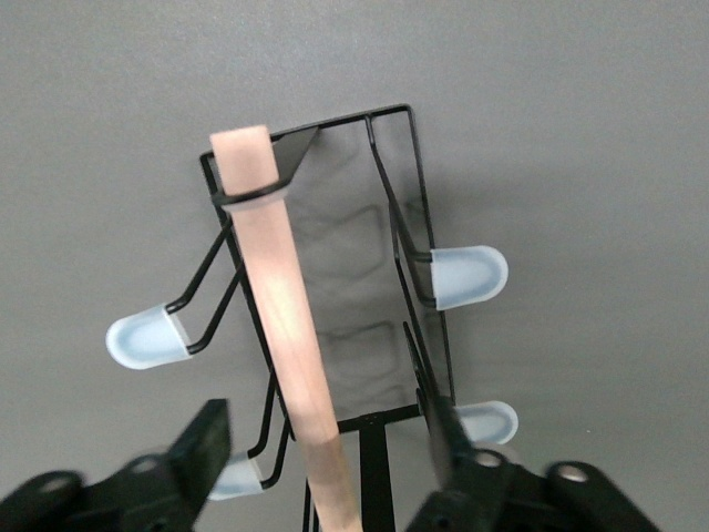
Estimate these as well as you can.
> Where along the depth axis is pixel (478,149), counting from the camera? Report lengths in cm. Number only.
27.2
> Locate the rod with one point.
(281,321)
